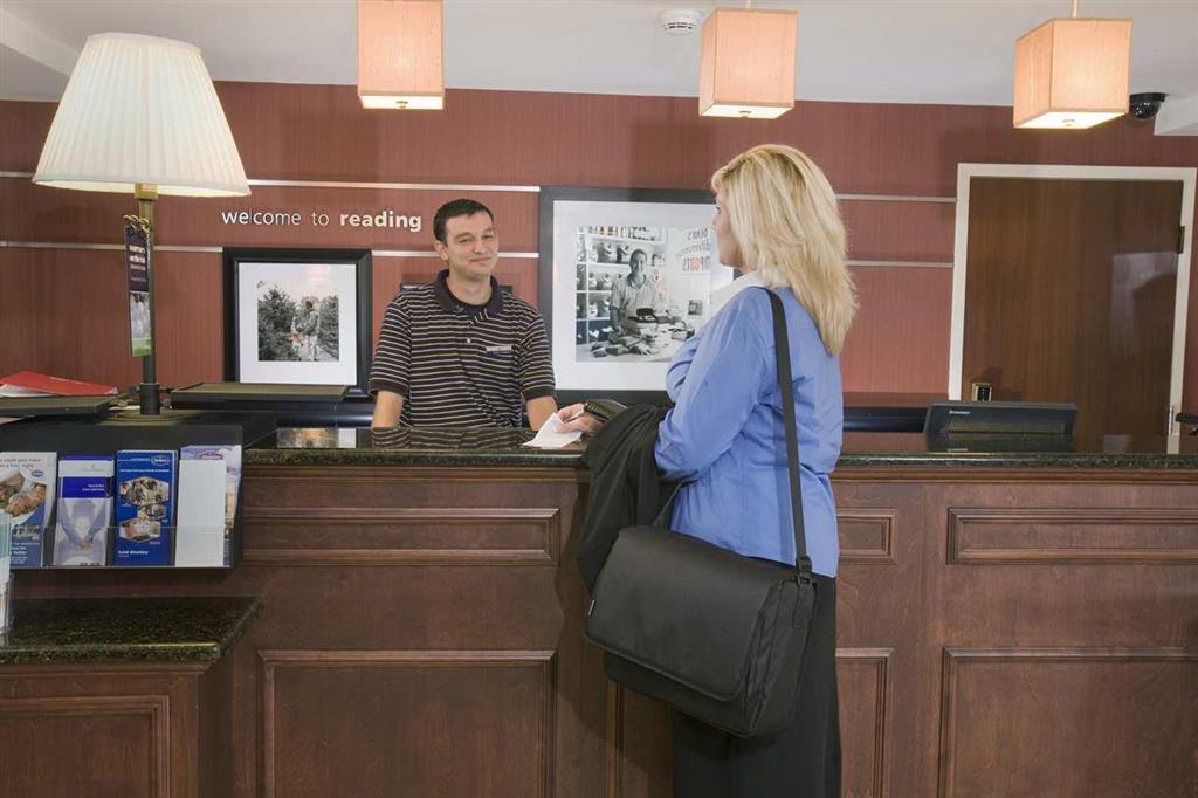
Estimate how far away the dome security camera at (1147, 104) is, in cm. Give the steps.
Edges: (1128, 101), (1165, 101)
Real size ≈ 18.6 cm
Size in pixels = 1165 − 1128 = 37 px
Focal length ≈ 1020 px
Distance from the camera = focal length × real size / size in pixels = 1020 × 18.6 / 37 = 512.8 cm
